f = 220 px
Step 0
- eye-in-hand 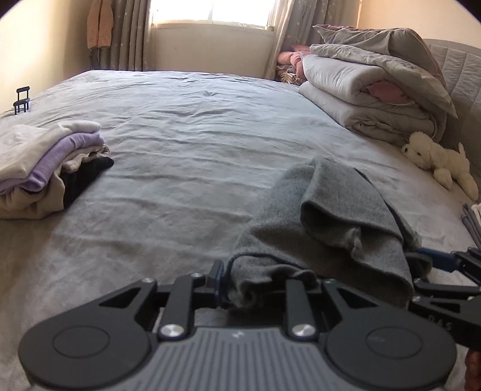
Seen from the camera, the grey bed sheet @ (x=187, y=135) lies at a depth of 15.4 inches.
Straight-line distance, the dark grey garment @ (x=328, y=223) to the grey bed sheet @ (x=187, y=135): 12.8 inches.
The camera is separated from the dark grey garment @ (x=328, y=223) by 5.9 inches.
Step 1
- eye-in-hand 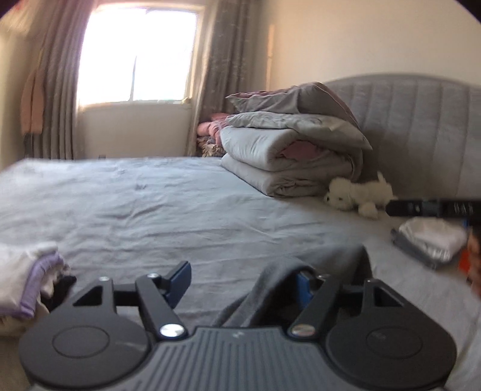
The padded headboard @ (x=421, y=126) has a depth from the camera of 26.3 inches.
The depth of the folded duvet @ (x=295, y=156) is 31.4 inches.
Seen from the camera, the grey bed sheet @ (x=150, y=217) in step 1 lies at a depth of 21.7 inches.
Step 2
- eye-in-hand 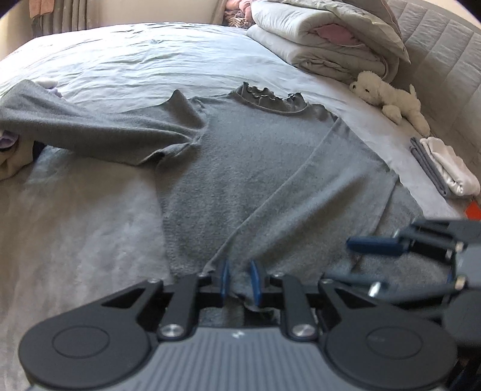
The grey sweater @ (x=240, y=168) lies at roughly 9.1 inches from the camera.
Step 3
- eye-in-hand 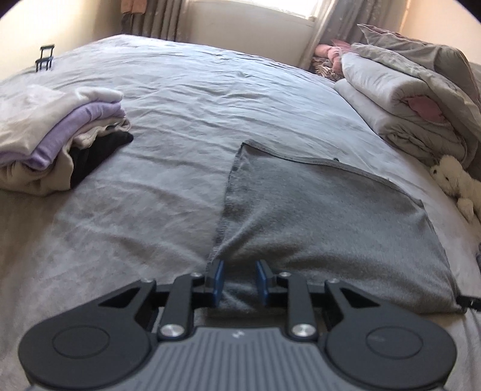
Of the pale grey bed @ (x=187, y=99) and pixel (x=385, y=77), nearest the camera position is the pale grey bed @ (x=187, y=99).
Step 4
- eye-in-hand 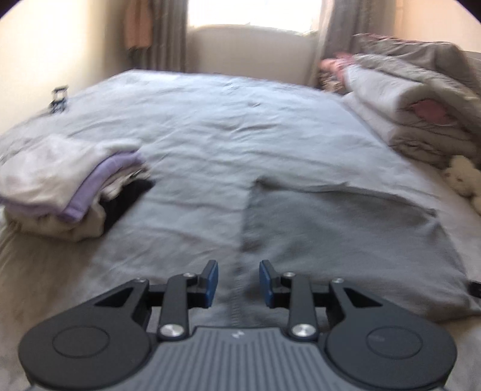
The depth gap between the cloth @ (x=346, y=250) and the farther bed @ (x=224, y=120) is 11.8 inches.
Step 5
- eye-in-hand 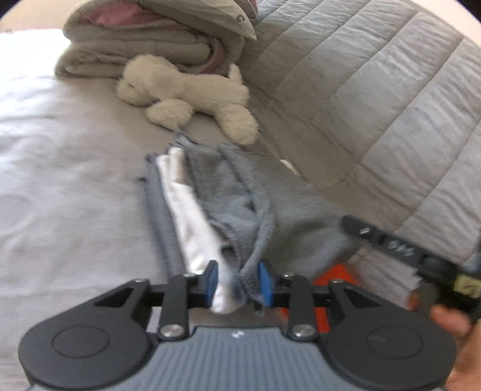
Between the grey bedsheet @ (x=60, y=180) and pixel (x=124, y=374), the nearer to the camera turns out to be pixel (x=124, y=374).
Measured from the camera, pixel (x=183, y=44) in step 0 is 73.8 inches away.
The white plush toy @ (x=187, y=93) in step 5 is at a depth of 15.3 inches.
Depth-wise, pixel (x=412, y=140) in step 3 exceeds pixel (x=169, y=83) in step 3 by 3.5 inches.
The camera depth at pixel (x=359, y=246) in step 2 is 6.9 inches.
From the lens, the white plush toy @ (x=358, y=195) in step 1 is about 27.3 inches away.
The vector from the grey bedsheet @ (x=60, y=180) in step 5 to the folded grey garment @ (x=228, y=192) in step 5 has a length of 7.8 inches.
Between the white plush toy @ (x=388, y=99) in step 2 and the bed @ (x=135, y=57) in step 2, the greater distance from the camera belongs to the white plush toy.
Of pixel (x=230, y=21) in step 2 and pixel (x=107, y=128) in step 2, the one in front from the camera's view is pixel (x=107, y=128) in step 2.
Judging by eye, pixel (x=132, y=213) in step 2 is 6.8 inches from the camera.
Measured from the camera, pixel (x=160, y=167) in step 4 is 13.5 inches away.
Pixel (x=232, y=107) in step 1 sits 94.6 inches from the camera.
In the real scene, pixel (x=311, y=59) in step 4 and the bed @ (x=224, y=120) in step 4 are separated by 78.8 inches, point to point.
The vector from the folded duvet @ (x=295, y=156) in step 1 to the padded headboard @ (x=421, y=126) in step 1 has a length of 24.0 inches.
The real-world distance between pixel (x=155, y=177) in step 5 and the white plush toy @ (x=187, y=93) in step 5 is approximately 9.9 inches.
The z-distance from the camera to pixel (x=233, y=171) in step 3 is 10.2 inches.
